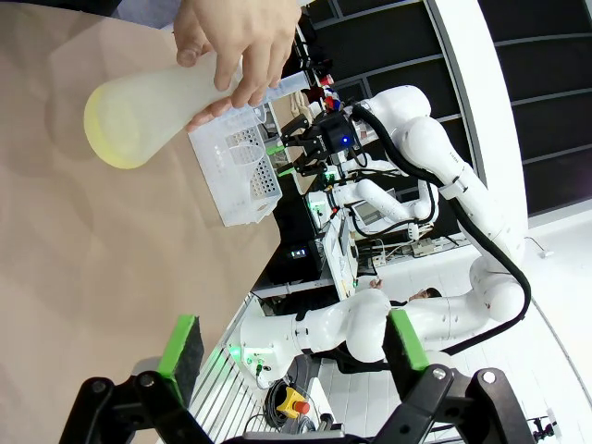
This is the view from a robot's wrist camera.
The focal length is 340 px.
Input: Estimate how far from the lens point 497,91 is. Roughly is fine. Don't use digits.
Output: three hundred forty-four centimetres
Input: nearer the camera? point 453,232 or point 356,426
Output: point 356,426
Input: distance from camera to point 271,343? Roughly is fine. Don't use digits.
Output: eighty-one centimetres
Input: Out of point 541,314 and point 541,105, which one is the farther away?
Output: point 541,105
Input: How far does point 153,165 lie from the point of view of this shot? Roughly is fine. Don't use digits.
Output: forty-nine centimetres
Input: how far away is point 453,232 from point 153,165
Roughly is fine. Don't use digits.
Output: four hundred sixty-nine centimetres
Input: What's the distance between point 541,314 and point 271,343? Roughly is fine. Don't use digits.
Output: three hundred six centimetres
